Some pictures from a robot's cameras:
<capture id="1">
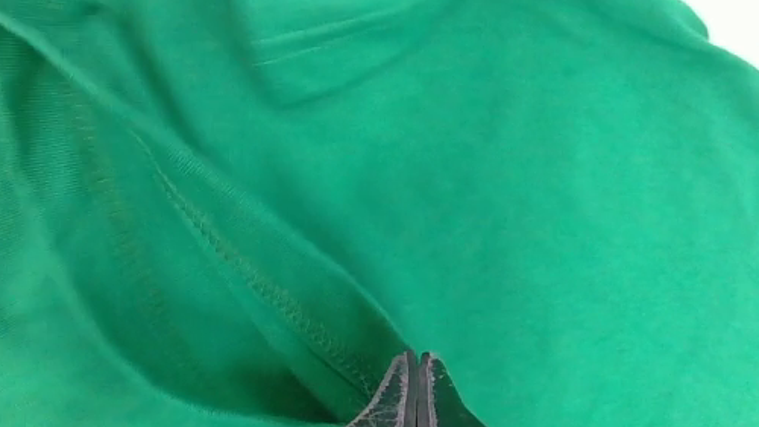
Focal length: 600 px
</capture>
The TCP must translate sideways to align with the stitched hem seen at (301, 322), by 3 centimeters left.
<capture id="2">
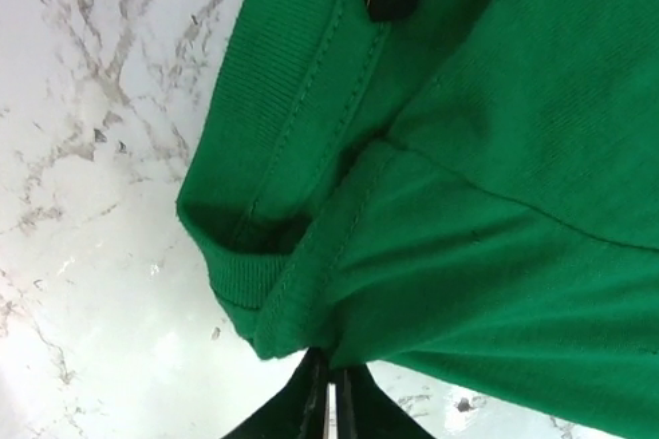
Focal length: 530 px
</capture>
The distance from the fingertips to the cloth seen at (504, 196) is 7 centimeters.
